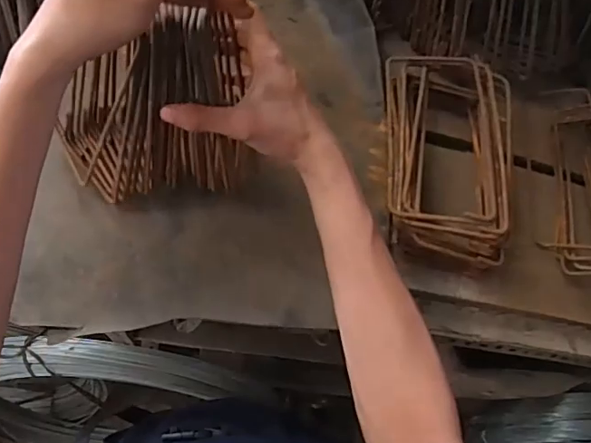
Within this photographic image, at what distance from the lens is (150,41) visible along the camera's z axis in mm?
341

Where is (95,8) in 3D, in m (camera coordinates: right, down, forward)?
(-0.094, -0.112, 0.258)

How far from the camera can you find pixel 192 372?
89.6 cm

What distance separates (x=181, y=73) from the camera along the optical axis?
1.202ft

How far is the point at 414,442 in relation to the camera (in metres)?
0.364

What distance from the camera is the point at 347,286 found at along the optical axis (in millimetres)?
410

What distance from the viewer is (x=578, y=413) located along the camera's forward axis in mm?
795

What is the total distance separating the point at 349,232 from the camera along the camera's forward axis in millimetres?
408

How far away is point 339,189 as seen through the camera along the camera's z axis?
1.336ft

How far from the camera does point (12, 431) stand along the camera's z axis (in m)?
1.077

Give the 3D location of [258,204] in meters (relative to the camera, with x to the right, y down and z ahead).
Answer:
(-0.034, -0.016, 0.524)

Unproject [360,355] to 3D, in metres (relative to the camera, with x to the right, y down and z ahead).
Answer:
(0.050, 0.096, 0.404)
